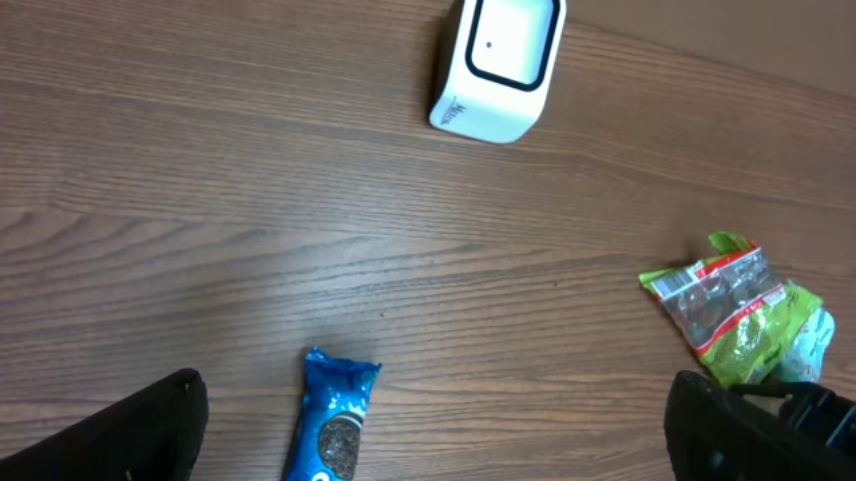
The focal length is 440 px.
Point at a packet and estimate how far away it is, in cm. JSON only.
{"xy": [340, 378], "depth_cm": 31.2}
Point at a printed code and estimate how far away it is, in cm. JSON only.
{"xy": [676, 281], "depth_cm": 43.6}
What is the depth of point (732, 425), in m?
0.069
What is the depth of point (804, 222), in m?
0.559
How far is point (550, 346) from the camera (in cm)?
40.8
